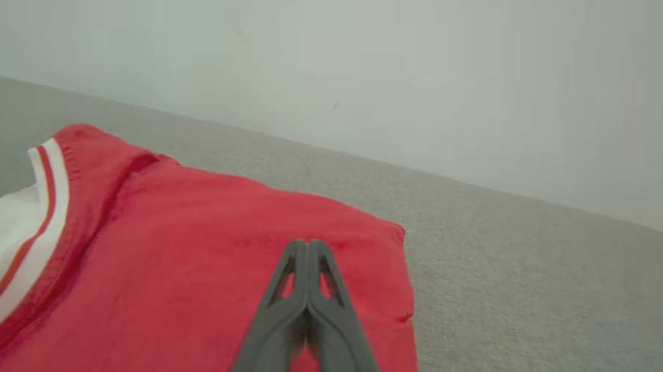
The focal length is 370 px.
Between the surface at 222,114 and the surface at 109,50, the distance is 8 in.
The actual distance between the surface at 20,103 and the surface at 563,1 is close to 25 in.
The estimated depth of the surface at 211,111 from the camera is 24 in.
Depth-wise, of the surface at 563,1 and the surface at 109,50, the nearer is the surface at 563,1.
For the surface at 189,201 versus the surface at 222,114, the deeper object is the surface at 222,114.
